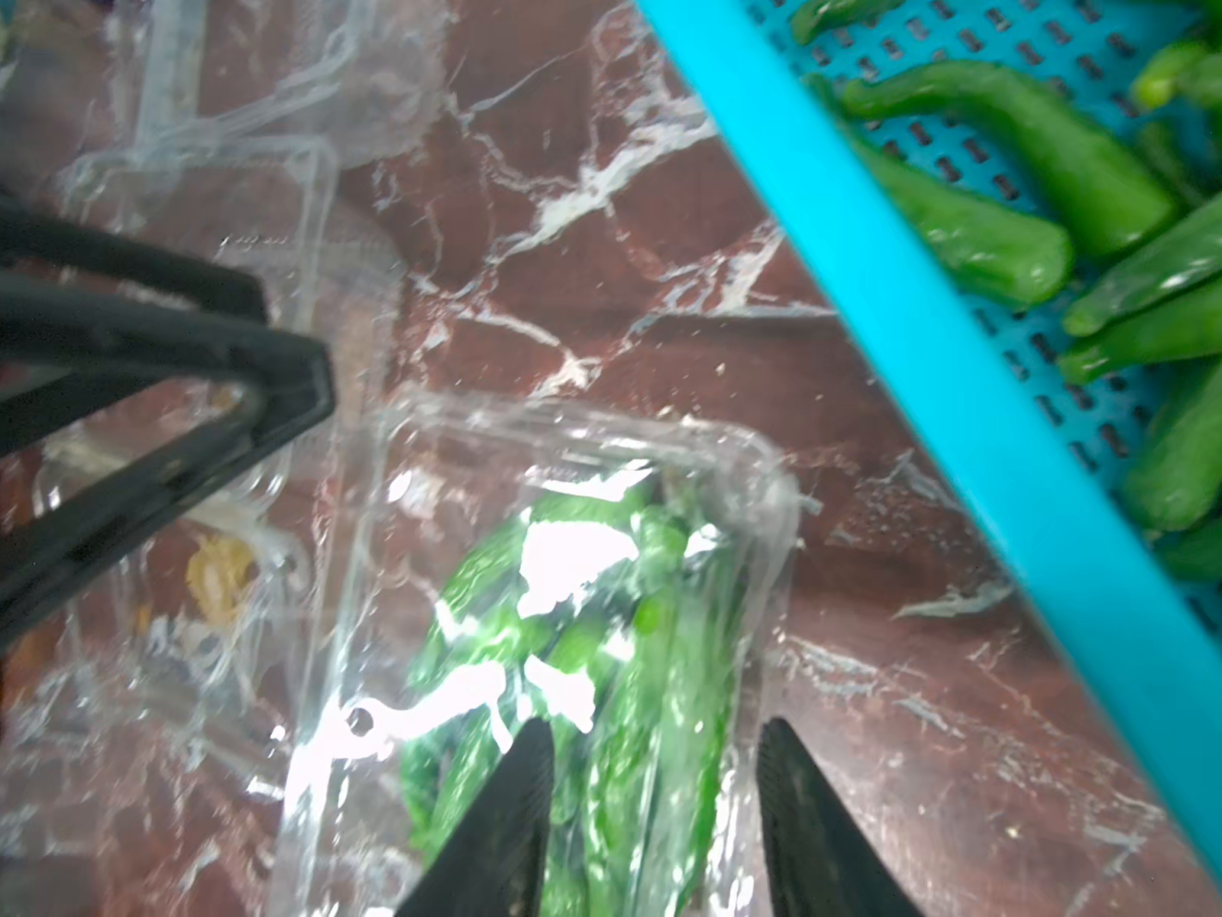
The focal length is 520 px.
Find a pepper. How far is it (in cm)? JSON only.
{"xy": [1115, 205], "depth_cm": 13.1}
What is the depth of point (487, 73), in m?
0.241
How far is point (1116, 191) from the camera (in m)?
0.131
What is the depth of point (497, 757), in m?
0.162
